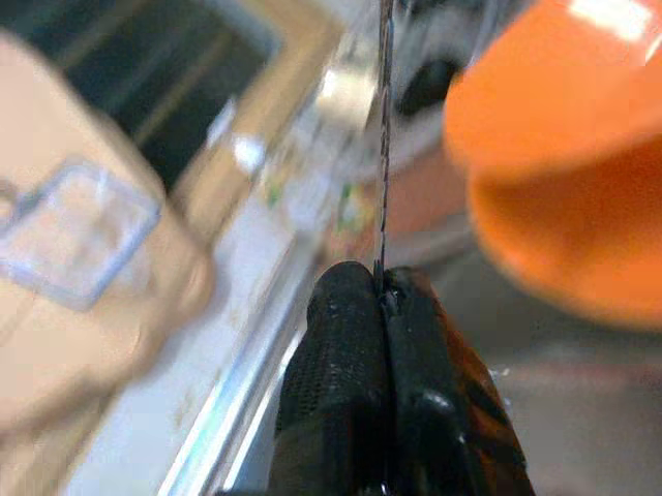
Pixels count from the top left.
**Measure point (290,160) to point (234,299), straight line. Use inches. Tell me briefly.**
I get 7.1 in.

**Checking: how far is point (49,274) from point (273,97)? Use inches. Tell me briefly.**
Estimated: 14.7 in.

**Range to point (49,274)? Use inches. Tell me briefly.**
Point (49,274) sits about 14.3 in away.

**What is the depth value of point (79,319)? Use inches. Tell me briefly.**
Depth: 15.7 in.

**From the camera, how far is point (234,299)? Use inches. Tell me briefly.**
Around 19.4 in.

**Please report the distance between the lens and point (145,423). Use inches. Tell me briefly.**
Depth: 16.4 in.

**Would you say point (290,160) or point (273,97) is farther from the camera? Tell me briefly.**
The more distant is point (273,97).

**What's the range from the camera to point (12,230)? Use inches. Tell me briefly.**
14.6 in, roughly.

